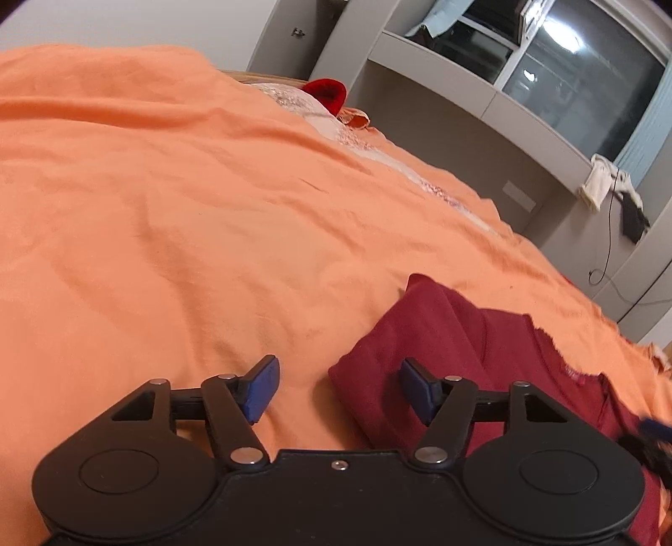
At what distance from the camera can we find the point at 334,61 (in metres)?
1.449

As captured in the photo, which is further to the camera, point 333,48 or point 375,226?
point 333,48

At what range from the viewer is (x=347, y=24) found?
1.303m

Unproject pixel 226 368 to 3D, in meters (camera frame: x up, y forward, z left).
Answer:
(-0.037, 0.136, 0.052)

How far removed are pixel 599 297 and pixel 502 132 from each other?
1096mm

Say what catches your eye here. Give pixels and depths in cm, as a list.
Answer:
- dark red garment [454, 336]: 20.7 cm
- orange bedsheet [168, 210]: 18.9 cm

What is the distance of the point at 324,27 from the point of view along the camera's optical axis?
1.570 metres

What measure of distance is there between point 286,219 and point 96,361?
19.3 cm

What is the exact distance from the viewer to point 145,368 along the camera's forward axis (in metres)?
0.110

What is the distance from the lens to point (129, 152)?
217mm

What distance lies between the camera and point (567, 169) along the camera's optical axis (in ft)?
4.047

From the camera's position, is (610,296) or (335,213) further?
(610,296)

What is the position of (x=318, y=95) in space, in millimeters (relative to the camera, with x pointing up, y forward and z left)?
(691, 978, 77)

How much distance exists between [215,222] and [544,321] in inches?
15.51

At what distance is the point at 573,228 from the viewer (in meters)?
1.339

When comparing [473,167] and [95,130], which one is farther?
[473,167]

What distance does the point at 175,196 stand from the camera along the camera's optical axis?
0.205m

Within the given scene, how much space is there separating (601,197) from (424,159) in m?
1.263
